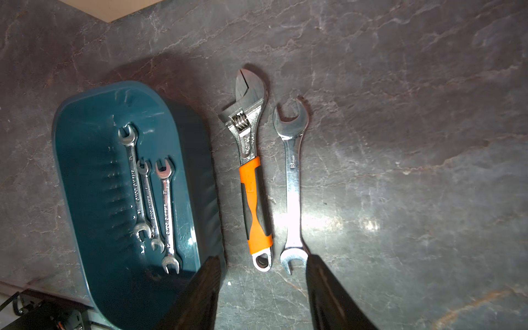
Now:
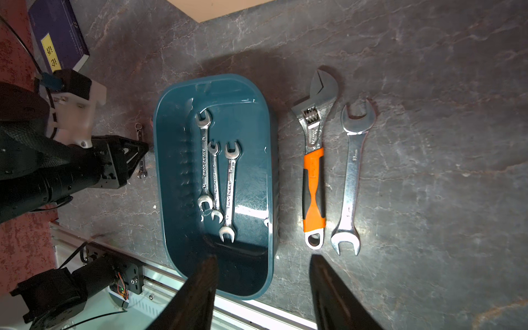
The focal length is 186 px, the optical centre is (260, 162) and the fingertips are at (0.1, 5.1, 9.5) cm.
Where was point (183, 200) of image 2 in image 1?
[116, 231]
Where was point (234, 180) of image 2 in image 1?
[171, 202]
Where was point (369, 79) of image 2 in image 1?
[297, 75]
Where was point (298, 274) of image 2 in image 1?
[253, 300]
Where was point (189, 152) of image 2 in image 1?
[117, 175]
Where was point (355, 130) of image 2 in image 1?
[288, 134]
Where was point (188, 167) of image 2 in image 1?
[118, 192]
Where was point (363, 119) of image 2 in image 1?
[296, 120]
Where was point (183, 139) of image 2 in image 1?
[107, 161]
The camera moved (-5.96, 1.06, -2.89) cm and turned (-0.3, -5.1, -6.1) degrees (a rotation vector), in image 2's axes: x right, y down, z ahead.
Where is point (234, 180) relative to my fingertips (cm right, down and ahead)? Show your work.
Same point in image 1: (171, 202)
Lens distortion: small
With the camera's turn undone = (171, 202) rotated by (0.3, 5.1, 6.1) degrees = (187, 191)
Shift in x = 187 - 234 = -47 px
Pixels from centre = 187 - 260 = -73 px
Depth = (focal length * move right - pixels from centre * move ahead) / shift = (186 * (-5.96) - (-73) * (-2.89)) / (-47) = (-1108.56 - 210.97) / (-47) = -1319.53 / (-47) = 28.1 cm
Right of the camera ~ -4.0 cm
Down from the camera ~ 2.5 cm
Offset = (right, down, depth) - fingertips = (-4.0, 2.5, 28.1) - (0.1, 5.1, 9.5) = (-4.1, -2.6, 18.6) cm
Between the fingers? no
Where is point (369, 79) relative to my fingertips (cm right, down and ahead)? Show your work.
Same point in image 1: (297, 75)
Lens distortion: small
With the camera's turn undone = (297, 75) rotated by (0.3, 5.1, 6.1) degrees = (324, 77)
Shift in x = 324 - 369 = -45 px
Pixels from centre = 324 - 260 = 64 px
Depth = (focal length * move right - pixels from centre * move ahead) / shift = (186 * (-5.96) - 64 * (-2.89)) / (-45) = (-1108.56 - (-184.96)) / (-45) = -923.6 / (-45) = 20.5 cm
Right of the camera ~ 12.0 cm
Down from the camera ~ -8.7 cm
Offset = (right, down, depth) - fingertips = (12.0, -8.7, 20.5) - (0.1, 5.1, 9.5) = (11.9, -13.8, 11.0) cm
Between the fingers? no
